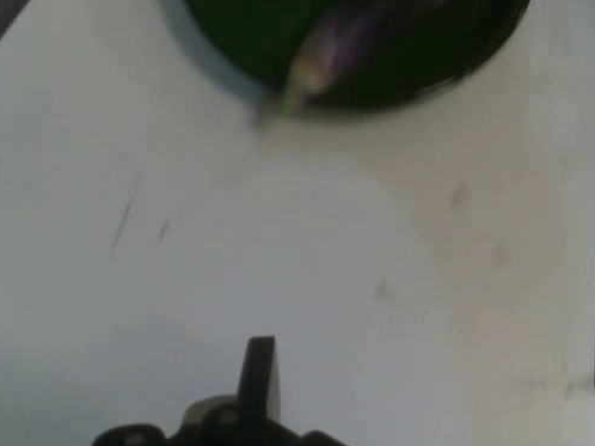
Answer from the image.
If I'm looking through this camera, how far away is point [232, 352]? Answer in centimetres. 40.8 centimetres
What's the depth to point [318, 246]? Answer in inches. 16.7 inches
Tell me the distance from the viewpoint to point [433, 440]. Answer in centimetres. 40.3 centimetres
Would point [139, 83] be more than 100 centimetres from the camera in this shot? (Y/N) N
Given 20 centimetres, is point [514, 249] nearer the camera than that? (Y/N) N
